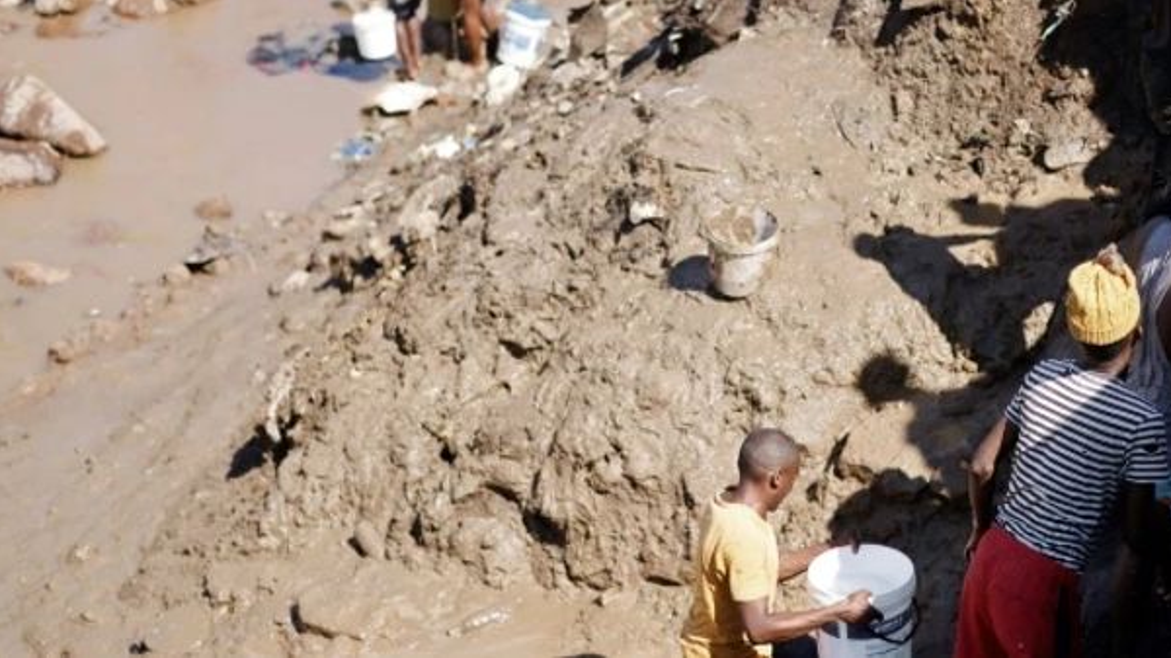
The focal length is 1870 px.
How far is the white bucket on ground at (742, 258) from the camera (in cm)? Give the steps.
Edge pixels: (741, 206), (741, 299)
Real size: about 34.3 cm
Apparent size = 299 - 206 = 93 px
Distance = focal length * real size / apparent size = 1870 * 34.3 / 93 = 689.7 cm
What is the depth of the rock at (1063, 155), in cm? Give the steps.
Edge pixels: (1038, 162), (1093, 146)
Real size: about 21.8 cm
Apparent size = sqrt((1093 - 1038)^2 + (162 - 146)^2) = 57 px
Distance = focal length * real size / apparent size = 1870 * 21.8 / 57 = 715.2 cm
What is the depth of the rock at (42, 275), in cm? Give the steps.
Edge pixels: (4, 269), (71, 276)
Real size: about 37.9 cm
Apparent size = sqrt((71 - 4)^2 + (276 - 269)^2) = 67 px
Distance = focal length * real size / apparent size = 1870 * 37.9 / 67 = 1057.8 cm
